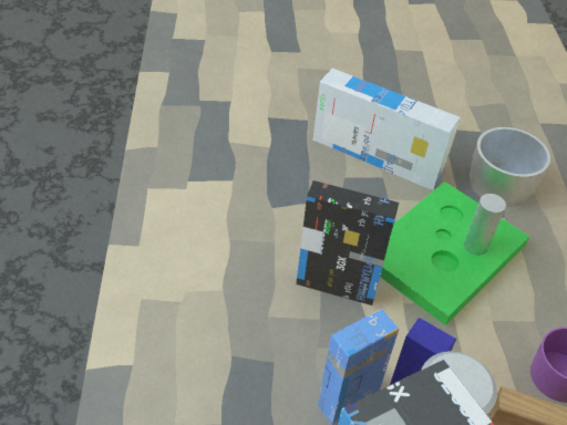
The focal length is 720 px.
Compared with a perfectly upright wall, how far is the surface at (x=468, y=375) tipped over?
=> Roughly 90°.
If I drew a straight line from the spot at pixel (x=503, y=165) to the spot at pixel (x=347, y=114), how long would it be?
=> Roughly 197 millimetres.
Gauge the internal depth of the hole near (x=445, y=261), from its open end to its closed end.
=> Roughly 7 millimetres.
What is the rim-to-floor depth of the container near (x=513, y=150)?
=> Roughly 48 millimetres.
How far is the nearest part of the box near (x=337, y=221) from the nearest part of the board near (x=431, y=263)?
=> Roughly 15 millimetres.
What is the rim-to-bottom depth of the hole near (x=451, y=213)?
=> Roughly 4 millimetres.
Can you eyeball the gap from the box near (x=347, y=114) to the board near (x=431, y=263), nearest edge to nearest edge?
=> Roughly 7 millimetres.
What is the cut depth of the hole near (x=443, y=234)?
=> Roughly 4 millimetres.
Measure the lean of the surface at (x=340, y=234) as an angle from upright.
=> Roughly 0°.
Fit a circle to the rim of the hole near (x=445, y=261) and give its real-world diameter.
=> Roughly 28 millimetres.
